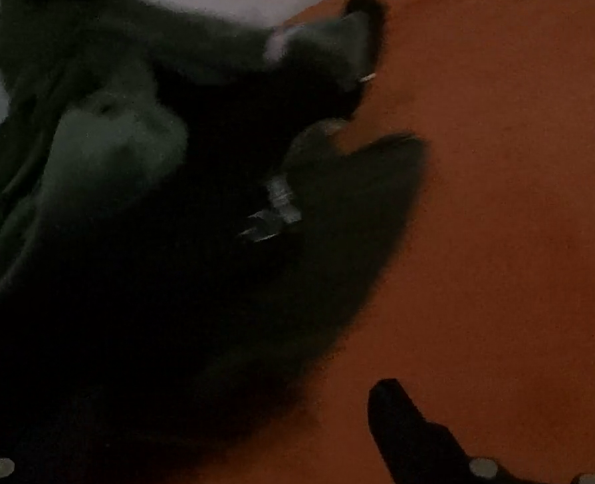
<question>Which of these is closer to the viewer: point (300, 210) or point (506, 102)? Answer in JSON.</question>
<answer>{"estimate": "point (300, 210)"}</answer>
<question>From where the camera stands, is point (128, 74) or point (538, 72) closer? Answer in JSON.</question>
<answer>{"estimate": "point (128, 74)"}</answer>
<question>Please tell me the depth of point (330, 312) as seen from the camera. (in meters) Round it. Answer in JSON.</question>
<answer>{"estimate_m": 0.23}</answer>
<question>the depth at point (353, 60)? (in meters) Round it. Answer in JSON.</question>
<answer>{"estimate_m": 0.35}</answer>
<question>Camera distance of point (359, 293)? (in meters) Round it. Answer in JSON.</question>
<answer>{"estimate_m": 0.24}</answer>
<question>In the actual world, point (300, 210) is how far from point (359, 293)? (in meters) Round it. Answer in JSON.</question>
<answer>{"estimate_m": 0.06}</answer>
